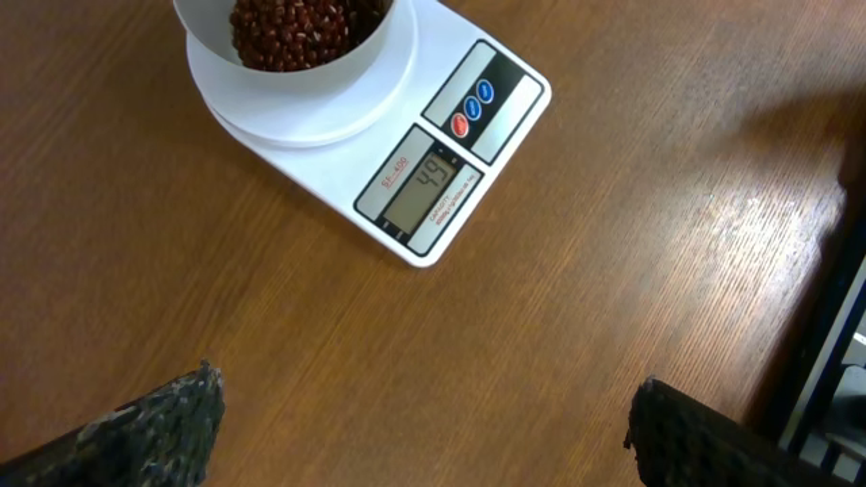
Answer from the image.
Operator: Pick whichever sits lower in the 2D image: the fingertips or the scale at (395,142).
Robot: The fingertips.
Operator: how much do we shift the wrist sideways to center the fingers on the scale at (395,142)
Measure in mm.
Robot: Left: 24 mm.
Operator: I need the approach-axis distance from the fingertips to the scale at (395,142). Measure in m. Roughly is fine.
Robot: 0.21 m.
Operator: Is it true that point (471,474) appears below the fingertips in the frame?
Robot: Yes.
